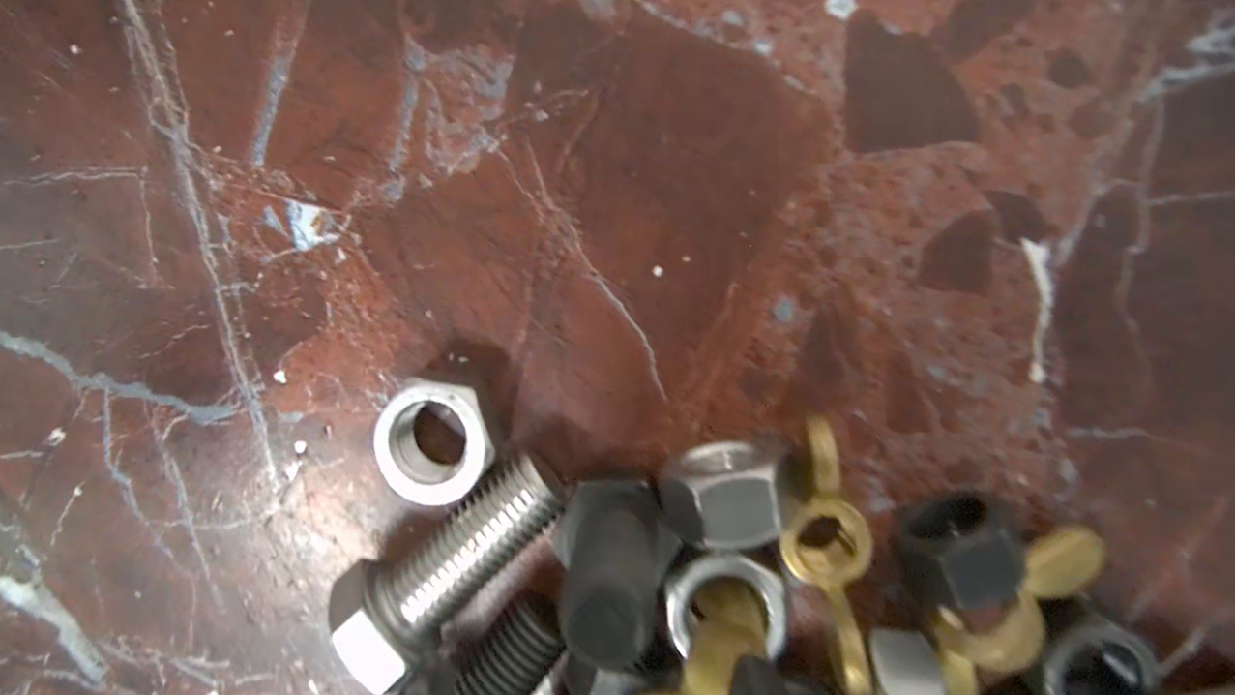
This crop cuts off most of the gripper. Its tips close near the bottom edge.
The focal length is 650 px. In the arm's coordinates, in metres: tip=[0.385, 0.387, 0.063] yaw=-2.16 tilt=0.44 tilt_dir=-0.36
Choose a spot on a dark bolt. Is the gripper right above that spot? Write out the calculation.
Dark bolt: at (617, 547)
Going straight down, the gripper lands at: (600, 645)
Offset right in the picture ≈ 0.001 m
Offset up in the picture ≈ 0.011 m
Picture right, in the arm's axes = (cos(yaw), sin(yaw)) = (cos(-2.16), sin(-2.16)) = (-0.556, -0.831)
Picture up, in the arm's axes = (-sin(yaw), cos(yaw)) = (0.831, -0.556)
Move = offset right × picture right + offset up × picture up = 0.001 × (-0.556, -0.831) + 0.011 × (0.831, -0.556) = (0.009, -0.007) m
Goal = tip + move = (0.385, 0.387) + (0.009, -0.007) = (0.394, 0.380) m
Distance to move = √(0.009² + (-0.007)²) = 0.011 m
Lined up (within 0.02 m)? 0.011 < 0.02, so yes
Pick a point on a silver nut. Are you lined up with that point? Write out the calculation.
Silver nut: at (726, 487)
Going straight down, the gripper lands at: (600, 645)
Offset right in the picture ≈ 0.021 m
Offset up in the picture ≈ 0.021 m
Picture right, in the arm's axes = (cos(yaw), sin(yaw)) = (cos(-2.16), sin(-2.16)) = (-0.556, -0.831)
Picture up, in the arm's axes = (-sin(yaw), cos(yaw)) = (0.831, -0.556)
Move = offset right × picture right + offset up × picture up = 0.021 × (-0.556, -0.831) + 0.021 × (0.831, -0.556) = (0.006, -0.029) m
Goal = tip + move = (0.385, 0.387) + (0.006, -0.029) = (0.391, 0.358) m
Distance to move = √(0.006² + (-0.029)²) = 0.030 m
Lined up (within 0.02 m)? 0.030 ≥ 0.02, so no
